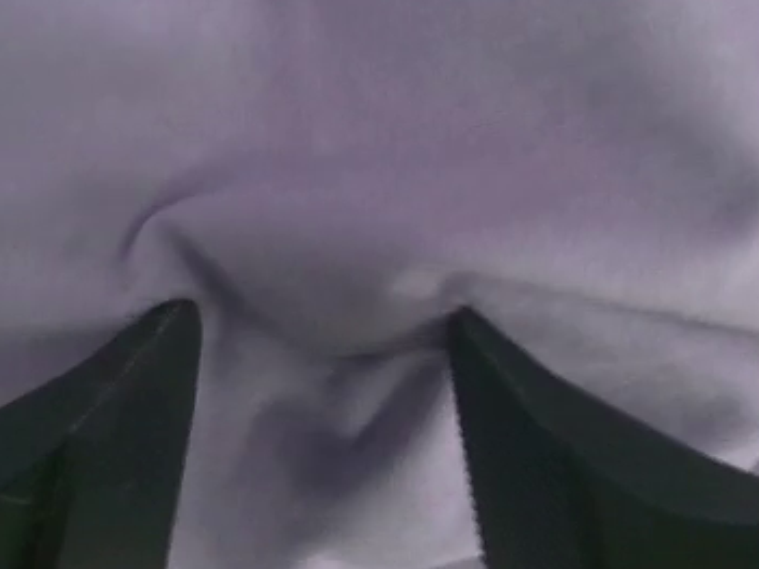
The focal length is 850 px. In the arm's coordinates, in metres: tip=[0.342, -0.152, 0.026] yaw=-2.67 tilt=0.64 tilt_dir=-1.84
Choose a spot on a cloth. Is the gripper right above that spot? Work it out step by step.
Cloth: at (597, 20)
Going straight down, the gripper lands at: (316, 324)
Error right in the image ~ 0.041 m
Error up in the image ~ 0.052 m
Image right, in the arm's axes = (cos(yaw), sin(yaw)) = (cos(-2.67), sin(-2.67)) = (-0.891, -0.454)
Image up, in the arm's axes = (-sin(yaw), cos(yaw)) = (0.454, -0.891)
Move = error right * image right + error up * image up = 0.041 * (-0.891, -0.454) + 0.052 * (0.454, -0.891) = (-0.013, -0.065) m
Goal = tip + move = (0.342, -0.152) + (-0.013, -0.065) = (0.329, -0.217) m
Distance to move = sqrt((-0.013)**2 + (-0.065)**2) = 0.066 m
Lined up (within 0.02 m)? 0.066 >= 0.02, so no
